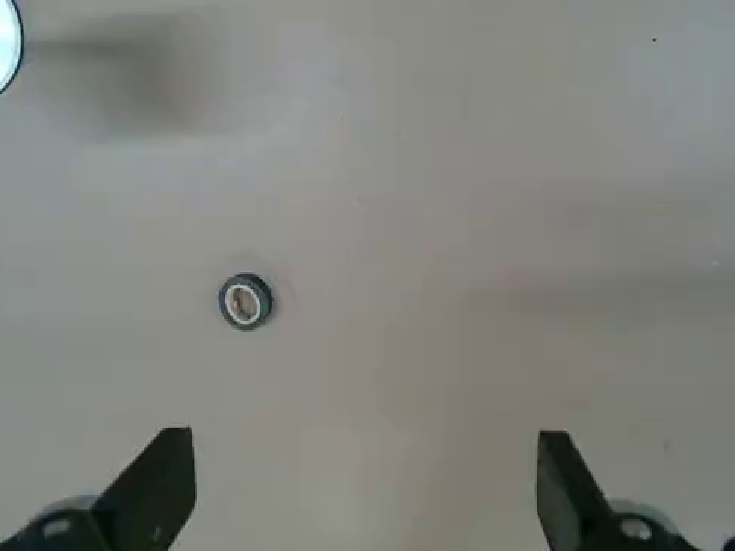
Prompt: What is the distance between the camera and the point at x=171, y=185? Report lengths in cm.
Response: 59.2 cm.

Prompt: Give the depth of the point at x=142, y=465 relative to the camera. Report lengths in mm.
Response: 122 mm.

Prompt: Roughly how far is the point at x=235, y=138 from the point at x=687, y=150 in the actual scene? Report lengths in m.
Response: 0.435 m.

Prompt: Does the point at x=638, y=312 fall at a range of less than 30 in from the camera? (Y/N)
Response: Y.

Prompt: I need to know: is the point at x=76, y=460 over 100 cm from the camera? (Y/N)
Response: N.

